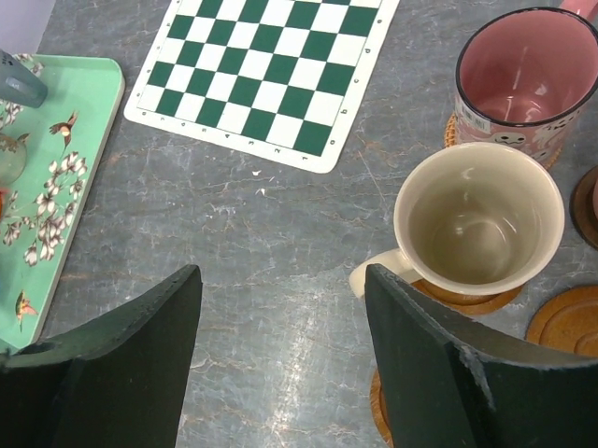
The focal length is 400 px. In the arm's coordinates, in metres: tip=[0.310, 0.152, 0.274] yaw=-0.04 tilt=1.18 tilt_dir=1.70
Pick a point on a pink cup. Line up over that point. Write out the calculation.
Pink cup: at (532, 58)
Going straight down, the gripper lands at: (390, 308)
Error right in the picture ≈ 0.130 m
Error up in the picture ≈ 0.177 m
Picture right, in the arm's axes = (cos(yaw), sin(yaw)) = (cos(-0.04), sin(-0.04)) = (0.999, -0.040)
Picture up, in the arm's axes = (-sin(yaw), cos(yaw)) = (0.040, 0.999)
Move = error right × picture right + error up × picture up = 0.130 × (0.999, -0.040) + 0.177 × (0.040, 0.999) = (0.137, 0.172) m
New position = tip + move = (0.310, 0.152) + (0.137, 0.172) = (0.447, 0.324) m
Length of the move = √(0.137² + 0.172²) = 0.220 m
Lined up before the move (within 0.02 m)? 0.220 ≥ 0.02, so no
